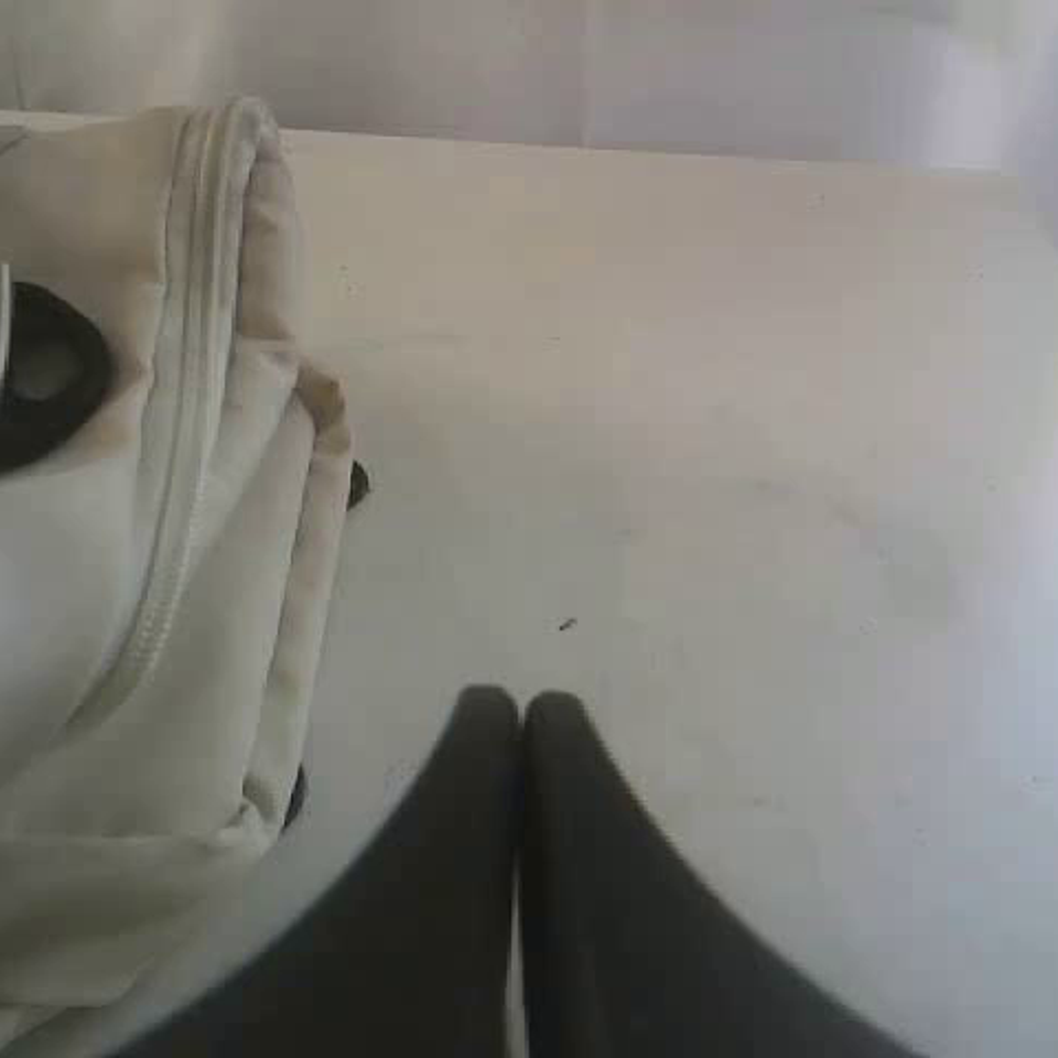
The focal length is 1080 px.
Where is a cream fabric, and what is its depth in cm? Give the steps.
Pixel: (71, 640)
Endpoints: (84, 128), (84, 1003)
Span in the image = 1003 − 128 = 875 px
Actual span ≈ 20.7 cm
Depth = focal length × actual span / span in the image = 1080 × 20.7 / 875 = 25.5 cm
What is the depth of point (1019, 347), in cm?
50.0
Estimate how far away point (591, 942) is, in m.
0.07
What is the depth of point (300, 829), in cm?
28.7
